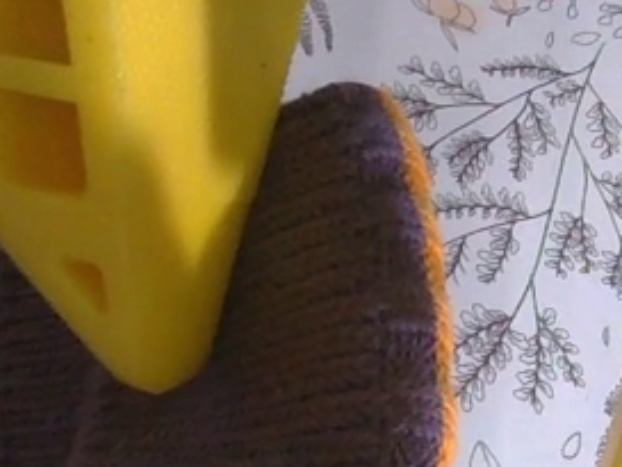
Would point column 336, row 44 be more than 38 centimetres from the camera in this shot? No.
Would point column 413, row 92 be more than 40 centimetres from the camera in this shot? No.
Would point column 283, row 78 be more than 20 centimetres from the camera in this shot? No.
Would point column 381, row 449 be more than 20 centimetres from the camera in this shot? No.
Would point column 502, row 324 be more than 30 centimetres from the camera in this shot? No.
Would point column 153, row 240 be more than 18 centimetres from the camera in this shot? No.
